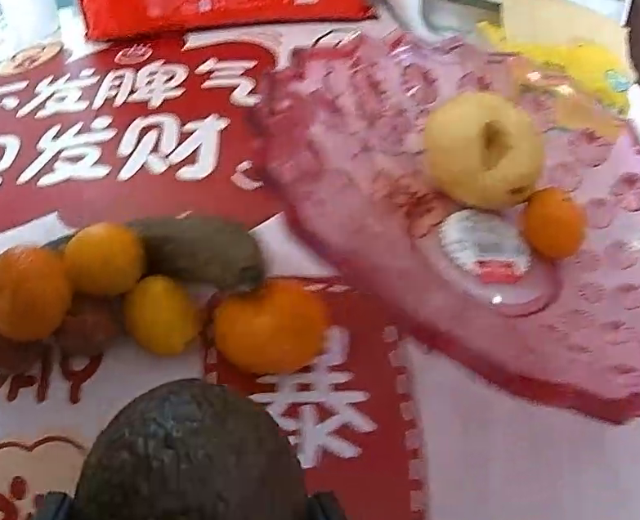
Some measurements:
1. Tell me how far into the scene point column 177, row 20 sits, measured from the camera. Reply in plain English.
The distance between the lens and point column 177, row 20 is 43.7 cm.
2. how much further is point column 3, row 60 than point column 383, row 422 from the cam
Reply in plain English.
The depth of point column 3, row 60 exceeds that of point column 383, row 422 by 22.6 cm.
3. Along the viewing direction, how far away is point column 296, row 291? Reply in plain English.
The range from the camera to point column 296, row 291 is 19.9 cm.
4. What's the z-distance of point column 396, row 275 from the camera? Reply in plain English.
From where the picture was taken, point column 396, row 275 is about 25.2 cm away.
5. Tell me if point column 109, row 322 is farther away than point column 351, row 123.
Nope.
